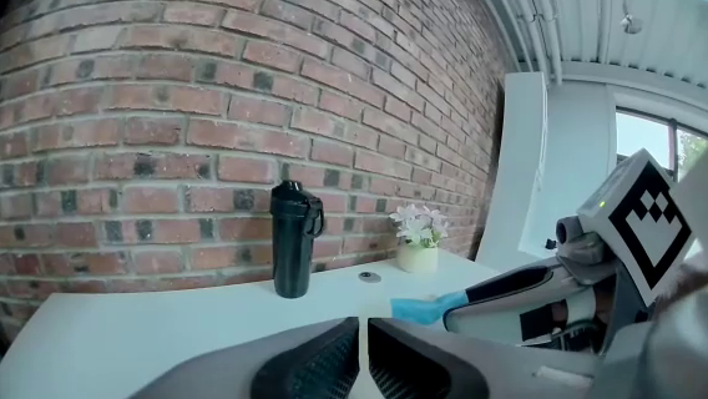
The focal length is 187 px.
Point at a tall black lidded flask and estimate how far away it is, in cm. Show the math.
Pixel: (292, 240)
Edges: (272, 240), (315, 238)
Span in pixels = sqrt((315 - 272)^2 + (240 - 238)^2) = 43 px
Real span: about 7.3 cm
Distance from the camera = focal length * real span / span in pixels = 187 * 7.3 / 43 = 31.7 cm
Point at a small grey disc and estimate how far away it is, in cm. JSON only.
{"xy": [369, 277], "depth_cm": 46.1}
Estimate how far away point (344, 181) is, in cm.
45.0
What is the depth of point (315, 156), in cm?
38.9
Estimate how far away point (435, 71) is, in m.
0.530
